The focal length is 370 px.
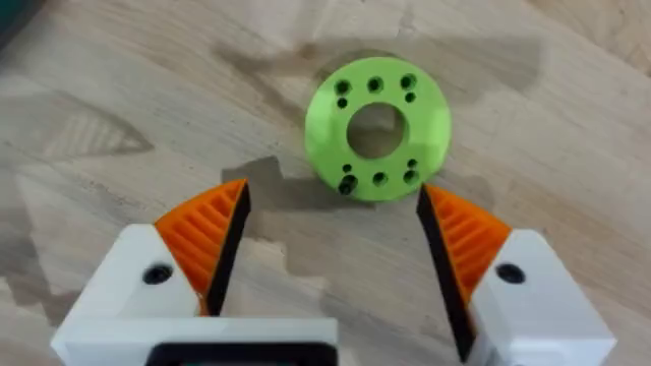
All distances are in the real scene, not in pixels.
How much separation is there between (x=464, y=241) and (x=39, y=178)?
26.9cm

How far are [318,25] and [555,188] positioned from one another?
19.7cm

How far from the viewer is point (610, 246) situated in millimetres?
275

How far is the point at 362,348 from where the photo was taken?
29.0 cm

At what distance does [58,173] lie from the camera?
0.248 meters

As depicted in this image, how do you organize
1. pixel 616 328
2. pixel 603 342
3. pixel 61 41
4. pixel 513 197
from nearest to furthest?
pixel 603 342
pixel 61 41
pixel 513 197
pixel 616 328

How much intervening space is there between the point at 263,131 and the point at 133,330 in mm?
165

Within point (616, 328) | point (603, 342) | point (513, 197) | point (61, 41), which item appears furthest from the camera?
point (616, 328)

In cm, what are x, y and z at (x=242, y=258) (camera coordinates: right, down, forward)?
(-6.3, 5.8, 26.8)

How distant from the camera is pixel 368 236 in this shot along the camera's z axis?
267 millimetres

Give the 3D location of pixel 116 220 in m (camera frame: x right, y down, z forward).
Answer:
(-0.148, 0.029, 0.258)

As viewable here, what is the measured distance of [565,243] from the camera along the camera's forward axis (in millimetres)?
273

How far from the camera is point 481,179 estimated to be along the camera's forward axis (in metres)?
0.258

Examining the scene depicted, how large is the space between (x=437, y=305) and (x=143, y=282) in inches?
8.98

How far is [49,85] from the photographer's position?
233 millimetres

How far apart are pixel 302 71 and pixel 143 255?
0.504 feet

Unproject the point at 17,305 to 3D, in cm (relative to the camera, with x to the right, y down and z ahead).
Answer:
(-22.8, 9.4, 27.1)

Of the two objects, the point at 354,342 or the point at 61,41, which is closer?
the point at 61,41

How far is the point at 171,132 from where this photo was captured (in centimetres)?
24.4

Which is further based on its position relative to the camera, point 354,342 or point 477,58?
point 354,342

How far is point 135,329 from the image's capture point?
0.315 feet

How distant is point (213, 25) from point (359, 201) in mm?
147

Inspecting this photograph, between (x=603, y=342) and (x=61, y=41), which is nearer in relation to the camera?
(x=603, y=342)
